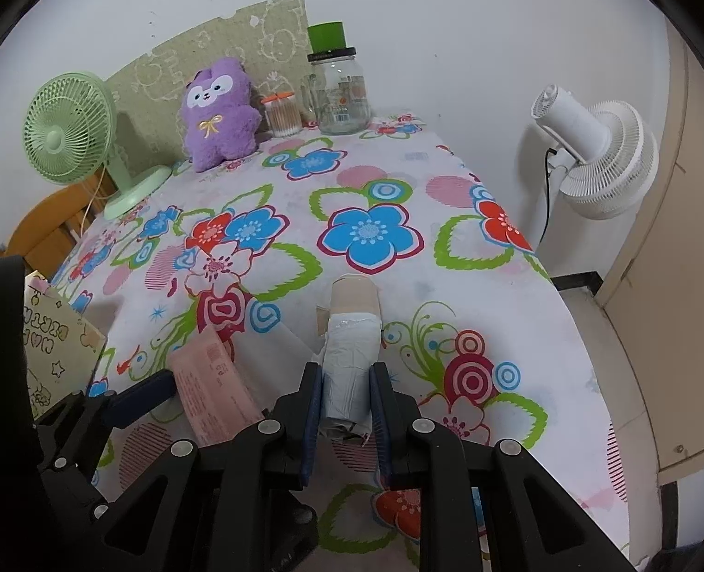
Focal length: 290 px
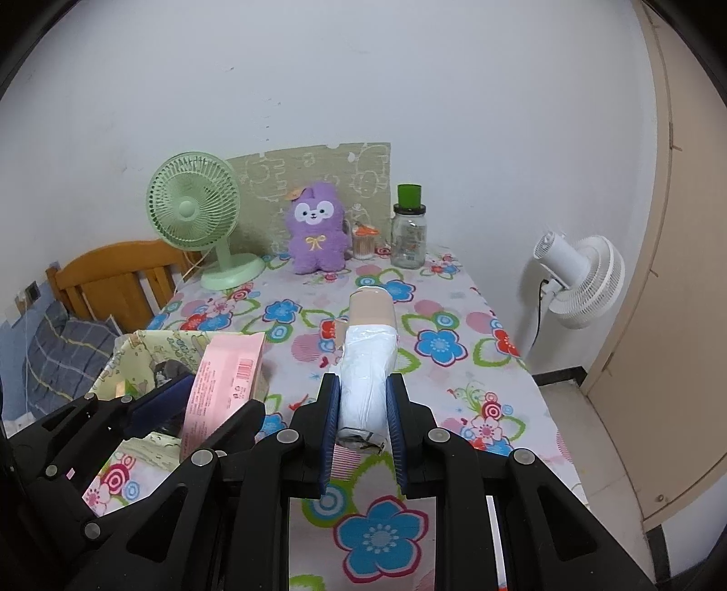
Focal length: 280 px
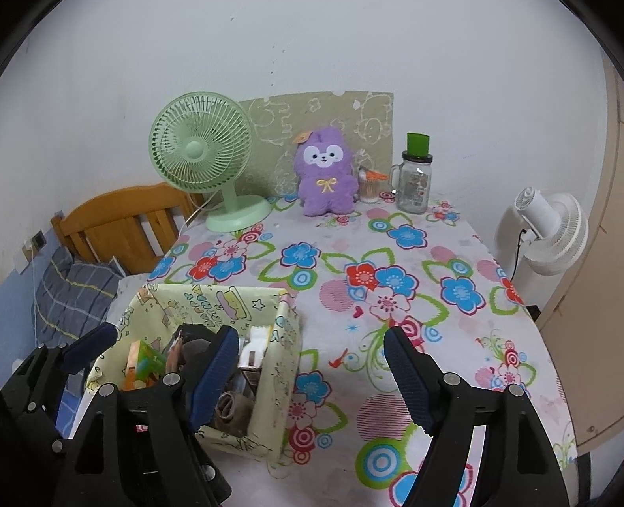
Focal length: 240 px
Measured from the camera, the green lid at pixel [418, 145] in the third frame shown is 459 mm away.
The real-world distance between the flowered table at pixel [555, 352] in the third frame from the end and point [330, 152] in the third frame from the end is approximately 346 mm.
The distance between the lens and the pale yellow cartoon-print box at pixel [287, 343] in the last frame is 211 mm.
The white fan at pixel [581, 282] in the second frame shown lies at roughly 582 mm from the camera.
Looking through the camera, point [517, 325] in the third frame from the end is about 150 mm away.
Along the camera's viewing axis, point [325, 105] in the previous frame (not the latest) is 538 mm out.
